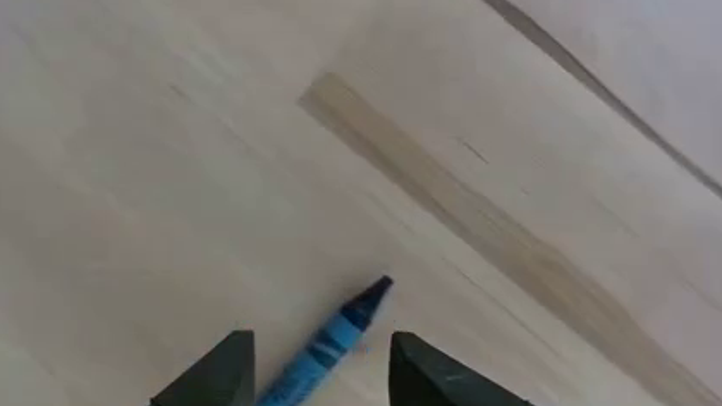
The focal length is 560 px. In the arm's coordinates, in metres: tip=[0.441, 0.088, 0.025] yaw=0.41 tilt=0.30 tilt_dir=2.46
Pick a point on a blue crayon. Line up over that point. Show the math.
Blue crayon: pixel (339, 334)
Spot straight below the gripper: (337, 340)
Offset right in the picture ≈ 0.000 m
Offset up in the picture ≈ 0.001 m
Picture right, in the arm's axes = (cos(yaw), sin(yaw)) = (cos(0.41), sin(0.41)) = (0.917, 0.399)
Picture up, in the arm's axes = (-sin(yaw), cos(yaw)) = (-0.399, 0.917)
Move = offset right × picture right + offset up × picture up = 0.000 × (0.917, 0.399) + 0.001 × (-0.399, 0.917) = (0.000, 0.001) m
Target = tip + move = (0.441, 0.088) + (0.000, 0.001) = (0.441, 0.089) m
Length of the move = √(0.000² + 0.001²) = 0.001 m
Lined up already (within 0.02 m)? 0.001 < 0.02, so yes
